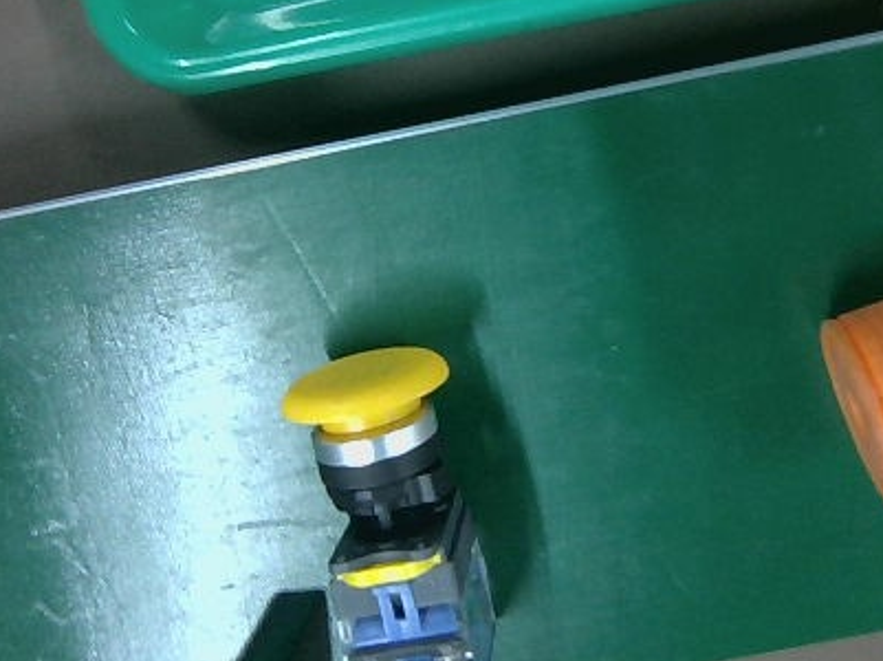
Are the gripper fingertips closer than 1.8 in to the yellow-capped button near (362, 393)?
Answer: no
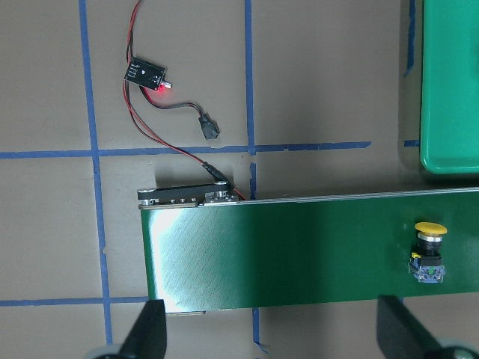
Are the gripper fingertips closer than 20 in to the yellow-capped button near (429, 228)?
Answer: yes
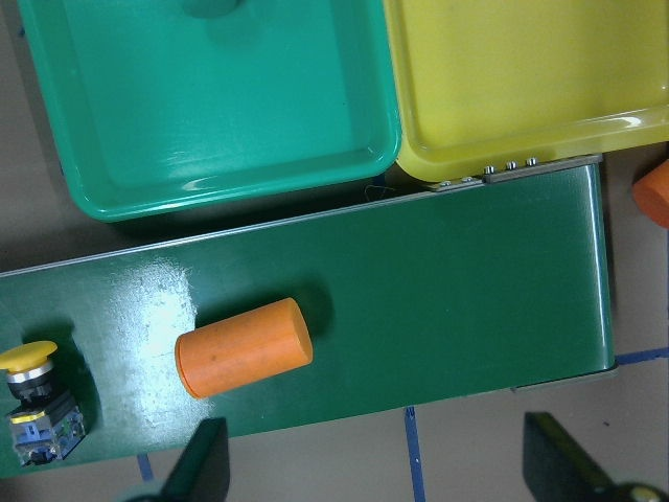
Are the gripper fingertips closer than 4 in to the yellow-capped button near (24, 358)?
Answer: no
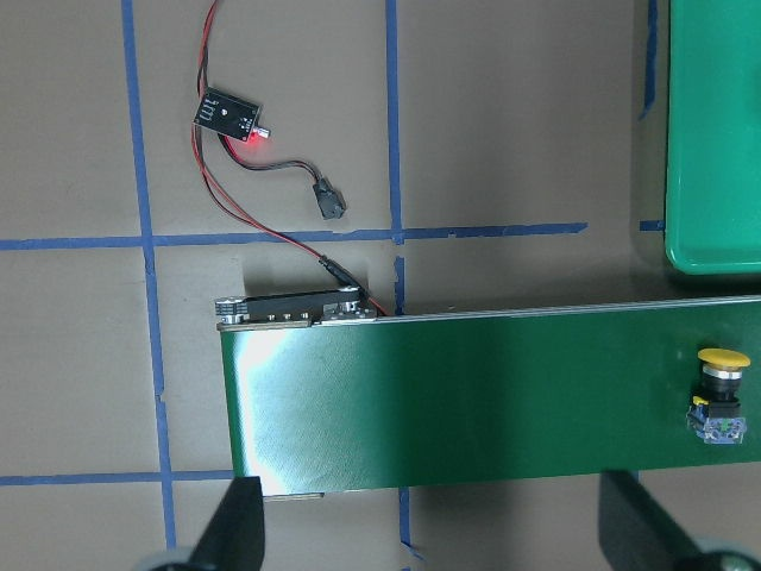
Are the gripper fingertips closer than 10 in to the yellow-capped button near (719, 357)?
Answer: no
